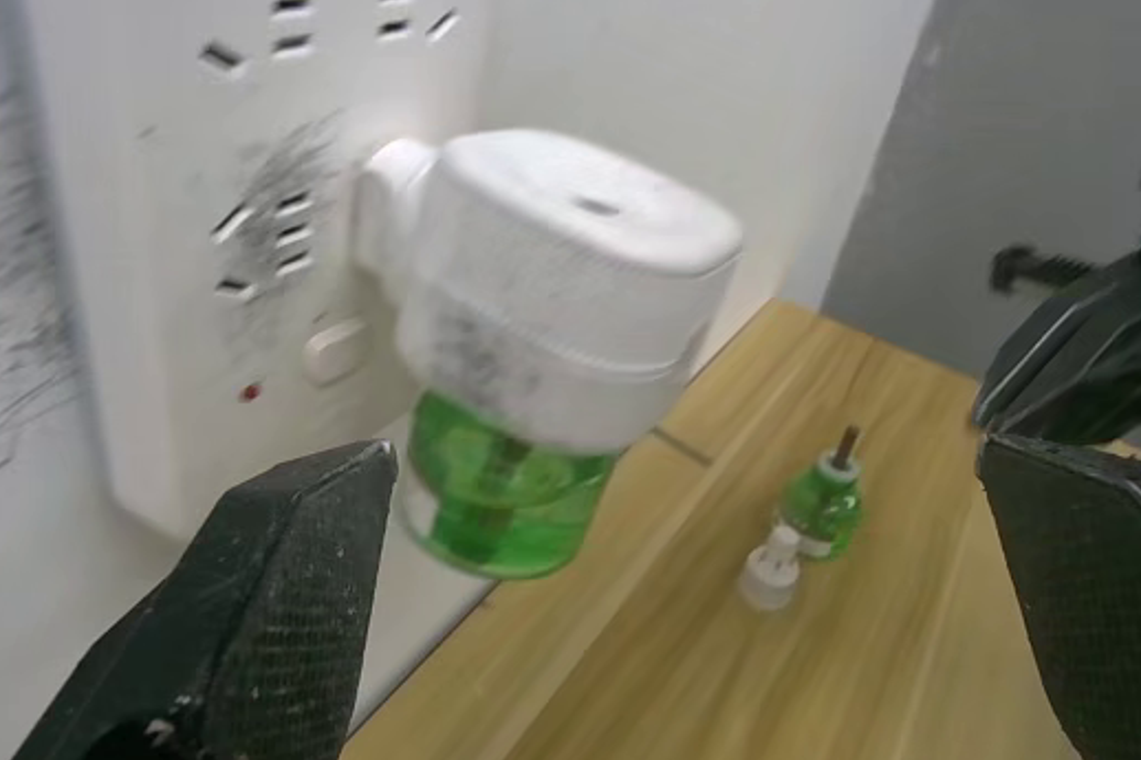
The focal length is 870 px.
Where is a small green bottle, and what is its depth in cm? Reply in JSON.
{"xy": [822, 503], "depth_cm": 42.9}
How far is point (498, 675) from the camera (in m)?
0.38
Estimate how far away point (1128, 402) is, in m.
0.16
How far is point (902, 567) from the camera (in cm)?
46.3
